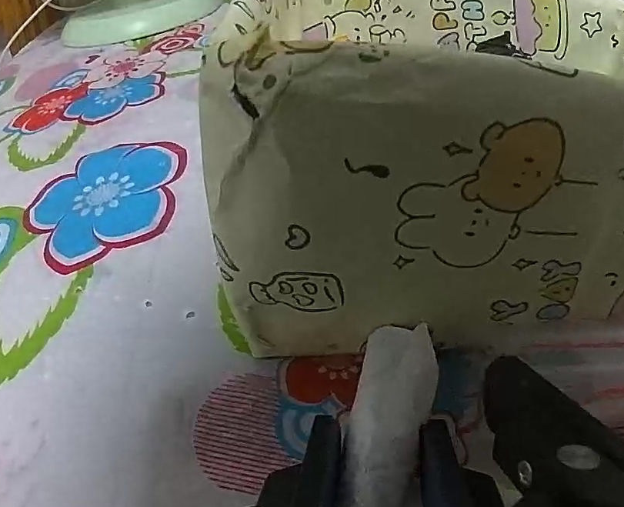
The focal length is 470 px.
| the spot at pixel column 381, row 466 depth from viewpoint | 10 cm |
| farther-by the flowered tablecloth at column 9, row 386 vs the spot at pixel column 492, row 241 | 4 cm |
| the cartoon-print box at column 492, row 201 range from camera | 9 cm |
